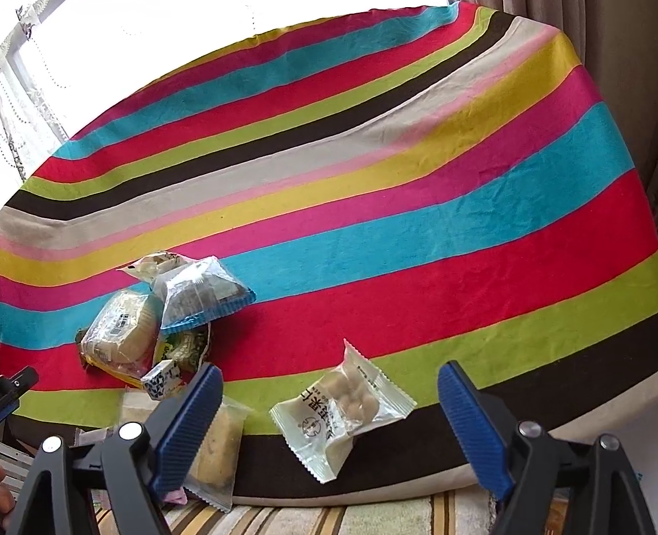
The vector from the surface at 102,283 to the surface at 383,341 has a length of 37.6 cm.
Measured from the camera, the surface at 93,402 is 23.5 cm away.
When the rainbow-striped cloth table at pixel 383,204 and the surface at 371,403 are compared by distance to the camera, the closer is the surface at 371,403.
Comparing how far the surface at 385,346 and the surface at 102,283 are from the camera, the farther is the surface at 102,283.
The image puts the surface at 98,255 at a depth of 38.2 cm.
